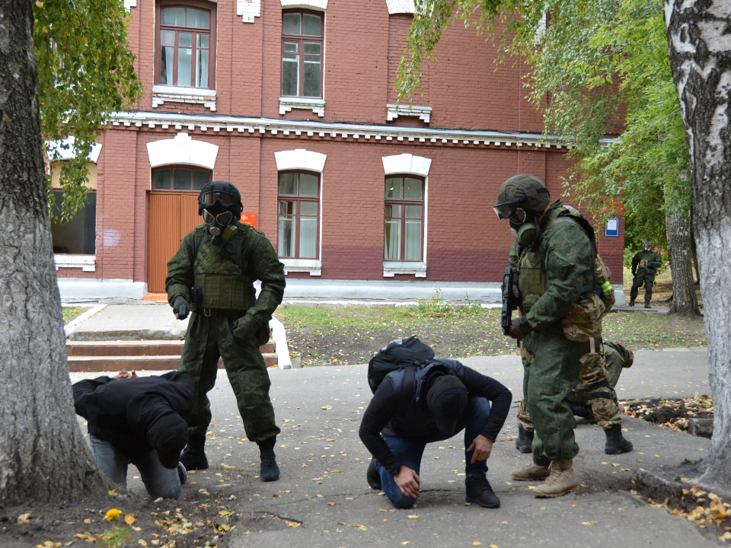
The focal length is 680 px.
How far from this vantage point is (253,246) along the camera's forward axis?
4.69m

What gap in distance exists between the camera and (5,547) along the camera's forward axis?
9.28 feet

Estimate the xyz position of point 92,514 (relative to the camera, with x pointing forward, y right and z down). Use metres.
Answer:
(3.19, -1.28, 1.13)

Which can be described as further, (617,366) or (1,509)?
(617,366)

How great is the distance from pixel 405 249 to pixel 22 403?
43.8 ft

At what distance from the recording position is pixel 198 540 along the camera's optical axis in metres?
3.34

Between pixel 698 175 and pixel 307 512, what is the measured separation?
2.92m

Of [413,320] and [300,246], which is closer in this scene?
[413,320]

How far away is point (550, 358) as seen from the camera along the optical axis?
406 centimetres

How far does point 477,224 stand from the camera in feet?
53.1

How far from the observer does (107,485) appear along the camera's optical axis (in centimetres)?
349

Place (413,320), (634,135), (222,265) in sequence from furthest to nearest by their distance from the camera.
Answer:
(413,320) → (634,135) → (222,265)

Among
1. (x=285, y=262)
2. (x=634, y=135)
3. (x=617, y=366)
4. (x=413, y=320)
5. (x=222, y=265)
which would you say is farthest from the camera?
(x=285, y=262)

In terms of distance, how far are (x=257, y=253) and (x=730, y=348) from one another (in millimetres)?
2979

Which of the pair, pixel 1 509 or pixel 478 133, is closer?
pixel 1 509

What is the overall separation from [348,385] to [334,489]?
3.66 m

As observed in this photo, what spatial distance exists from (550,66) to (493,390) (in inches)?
464

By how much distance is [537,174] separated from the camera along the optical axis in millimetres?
16325

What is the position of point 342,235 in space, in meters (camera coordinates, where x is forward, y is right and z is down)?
(15.65, -0.54, -0.89)

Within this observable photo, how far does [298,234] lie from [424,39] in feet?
26.1

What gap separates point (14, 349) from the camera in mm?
3233

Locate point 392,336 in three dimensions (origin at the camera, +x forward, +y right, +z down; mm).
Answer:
(10926, 438, 1017)

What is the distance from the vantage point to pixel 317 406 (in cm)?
687
